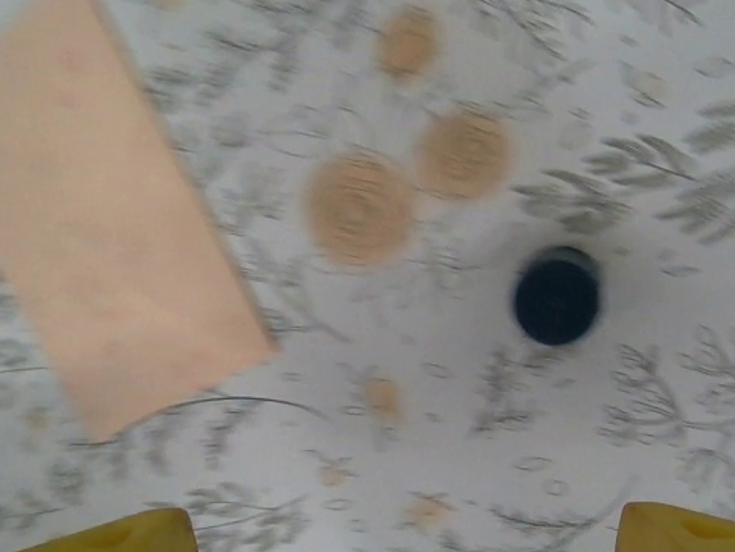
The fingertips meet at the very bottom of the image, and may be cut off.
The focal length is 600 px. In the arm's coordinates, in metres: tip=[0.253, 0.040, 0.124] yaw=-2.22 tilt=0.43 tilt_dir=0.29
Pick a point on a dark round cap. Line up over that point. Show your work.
Dark round cap: at (555, 298)
Going straight down, the gripper lands at: (519, 354)
Offset right in the picture: about 0.014 m
Offset up in the picture: about 0.023 m
Picture right, in the arm's axes = (cos(yaw), sin(yaw)) = (cos(-2.22), sin(-2.22)) = (-0.605, -0.797)
Picture up, in the arm's axes = (-sin(yaw), cos(yaw)) = (0.797, -0.605)
Move = offset right * picture right + offset up * picture up = 0.014 * (-0.605, -0.797) + 0.023 * (0.797, -0.605) = (0.010, -0.025) m
Goal = tip + move = (0.253, 0.040) + (0.010, -0.025) = (0.263, 0.015) m
Length of the move = sqrt(0.010^2 + (-0.025)^2) = 0.027 m
Lined up already (within 0.02 m)? 0.027 >= 0.02, so no
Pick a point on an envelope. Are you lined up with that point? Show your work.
Envelope: at (48, 138)
Going straight down, the gripper lands at: (519, 354)
Offset right in the picture: about -0.187 m
Offset up in the picture: about 0.078 m
Picture right, in the arm's axes = (cos(yaw), sin(yaw)) = (cos(-2.22), sin(-2.22)) = (-0.605, -0.797)
Picture up, in the arm's axes = (-sin(yaw), cos(yaw)) = (0.797, -0.605)
Move = offset right * picture right + offset up * picture up = -0.187 * (-0.605, -0.797) + 0.078 * (0.797, -0.605) = (0.175, 0.102) m
Goal = tip + move = (0.253, 0.040) + (0.175, 0.102) = (0.428, 0.142) m
Length of the move = sqrt(0.175^2 + 0.102^2) = 0.203 m
Lined up (within 0.02 m)? 0.203 >= 0.02, so no
